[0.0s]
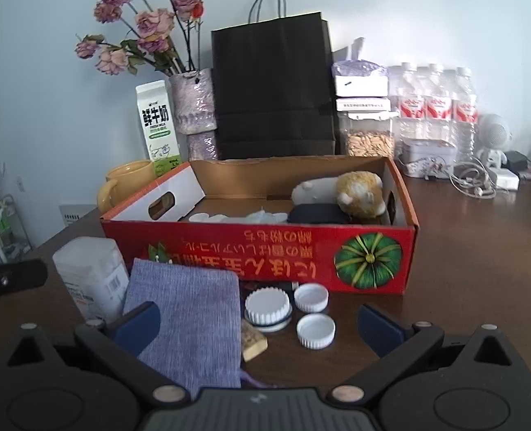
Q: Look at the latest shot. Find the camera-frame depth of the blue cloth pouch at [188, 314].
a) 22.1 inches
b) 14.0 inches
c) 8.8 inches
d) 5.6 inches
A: c
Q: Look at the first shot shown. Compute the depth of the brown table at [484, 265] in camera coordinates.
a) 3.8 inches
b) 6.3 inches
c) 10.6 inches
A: c
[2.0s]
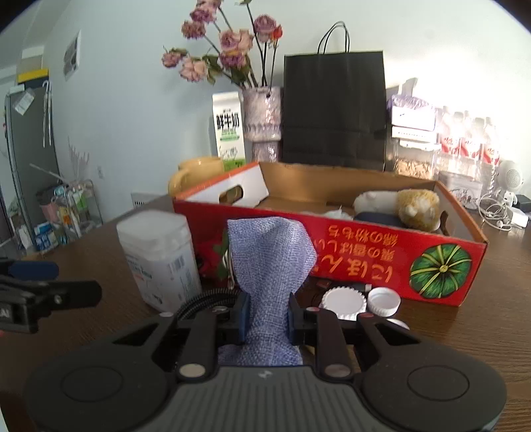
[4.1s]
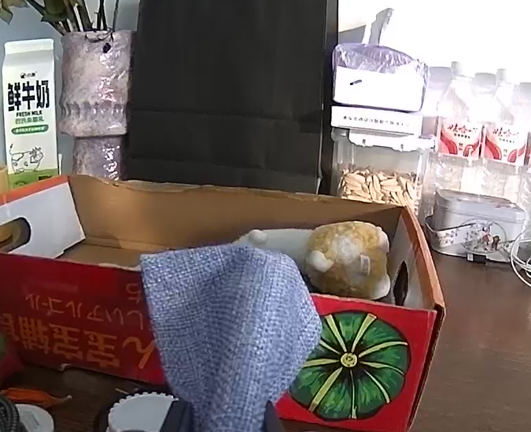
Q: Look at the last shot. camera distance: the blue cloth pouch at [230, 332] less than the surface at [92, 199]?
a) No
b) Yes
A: b
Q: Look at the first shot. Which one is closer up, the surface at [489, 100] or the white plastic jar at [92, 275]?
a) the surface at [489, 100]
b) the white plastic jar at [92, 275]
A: b
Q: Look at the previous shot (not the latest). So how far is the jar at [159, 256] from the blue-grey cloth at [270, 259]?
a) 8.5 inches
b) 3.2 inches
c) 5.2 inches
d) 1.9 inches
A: b
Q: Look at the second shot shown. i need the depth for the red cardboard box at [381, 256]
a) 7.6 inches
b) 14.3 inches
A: a
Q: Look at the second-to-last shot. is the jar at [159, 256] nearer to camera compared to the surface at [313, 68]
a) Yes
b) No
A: a
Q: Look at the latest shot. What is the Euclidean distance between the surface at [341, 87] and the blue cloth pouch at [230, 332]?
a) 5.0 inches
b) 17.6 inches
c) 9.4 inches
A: b
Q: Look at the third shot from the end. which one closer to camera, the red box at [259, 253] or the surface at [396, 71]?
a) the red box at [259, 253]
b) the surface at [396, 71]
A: a
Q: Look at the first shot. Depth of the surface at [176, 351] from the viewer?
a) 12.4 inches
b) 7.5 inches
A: b
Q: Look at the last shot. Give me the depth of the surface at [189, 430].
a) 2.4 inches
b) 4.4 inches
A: b
